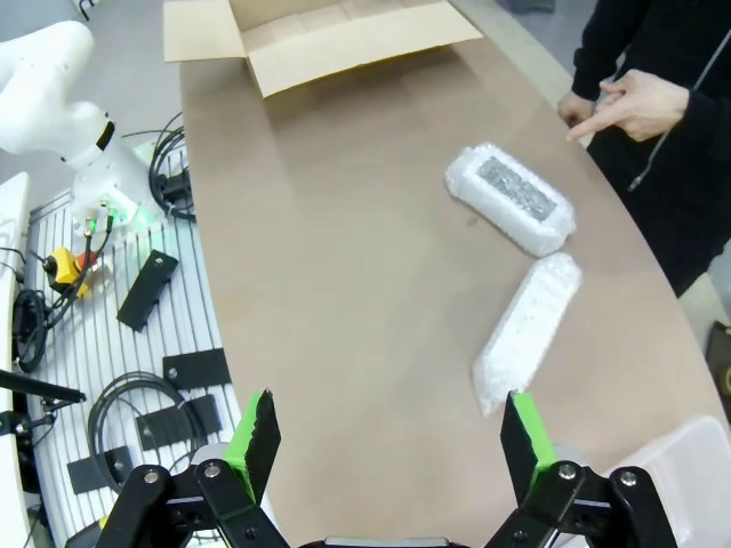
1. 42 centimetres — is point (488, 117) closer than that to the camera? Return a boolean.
False
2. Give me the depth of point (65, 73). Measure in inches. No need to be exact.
I'd say 18 inches.
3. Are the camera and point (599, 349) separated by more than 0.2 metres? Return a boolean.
True
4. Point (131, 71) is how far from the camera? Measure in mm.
Around 2127 millimetres.
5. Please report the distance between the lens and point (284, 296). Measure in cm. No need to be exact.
I'd estimate 51 centimetres.
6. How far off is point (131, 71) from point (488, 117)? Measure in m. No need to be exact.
About 2.53 metres.
